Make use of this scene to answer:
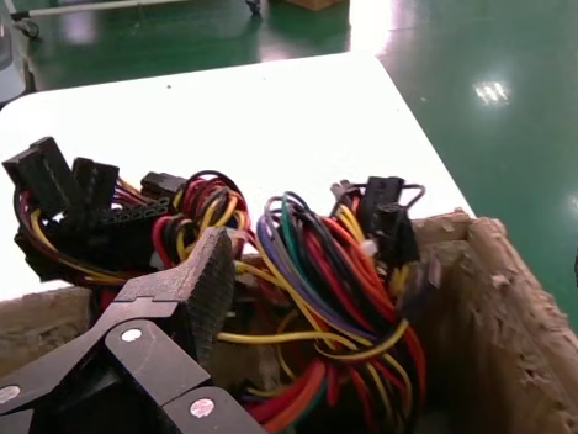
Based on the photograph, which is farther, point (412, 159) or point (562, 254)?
point (562, 254)

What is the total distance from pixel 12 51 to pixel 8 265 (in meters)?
1.895

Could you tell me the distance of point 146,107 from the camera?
0.834 metres

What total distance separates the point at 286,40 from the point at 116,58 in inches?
30.57

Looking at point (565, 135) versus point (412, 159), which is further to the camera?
point (565, 135)

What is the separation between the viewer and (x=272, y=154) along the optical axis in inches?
28.62

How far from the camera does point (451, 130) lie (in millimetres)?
1943

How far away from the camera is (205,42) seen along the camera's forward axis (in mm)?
2624

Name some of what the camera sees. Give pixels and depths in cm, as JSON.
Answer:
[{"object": "white table", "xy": [186, 121], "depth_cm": 80.1}]

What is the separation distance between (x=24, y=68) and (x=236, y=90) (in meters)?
1.863

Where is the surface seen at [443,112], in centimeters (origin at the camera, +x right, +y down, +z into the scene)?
(59.9, -40.6, 202.6)

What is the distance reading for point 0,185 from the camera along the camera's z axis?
730mm

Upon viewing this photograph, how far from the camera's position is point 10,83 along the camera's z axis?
7.331ft

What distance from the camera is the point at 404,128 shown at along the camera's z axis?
0.743 meters

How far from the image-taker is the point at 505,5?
2.670 meters

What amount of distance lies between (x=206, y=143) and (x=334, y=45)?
190.2cm

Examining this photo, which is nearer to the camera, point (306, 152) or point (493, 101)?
point (306, 152)

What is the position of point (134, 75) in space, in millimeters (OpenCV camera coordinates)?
(-653, -611, 2430)
